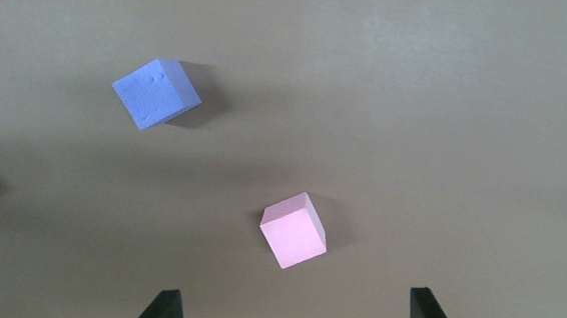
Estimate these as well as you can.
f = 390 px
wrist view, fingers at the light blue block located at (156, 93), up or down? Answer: up
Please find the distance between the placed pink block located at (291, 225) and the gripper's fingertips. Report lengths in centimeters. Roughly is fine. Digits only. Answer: 29
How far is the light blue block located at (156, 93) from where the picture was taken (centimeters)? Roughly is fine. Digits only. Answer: 42
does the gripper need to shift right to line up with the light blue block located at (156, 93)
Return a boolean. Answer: False
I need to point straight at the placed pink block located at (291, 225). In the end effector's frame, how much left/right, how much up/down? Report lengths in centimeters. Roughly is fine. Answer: 2 left, then 6 down
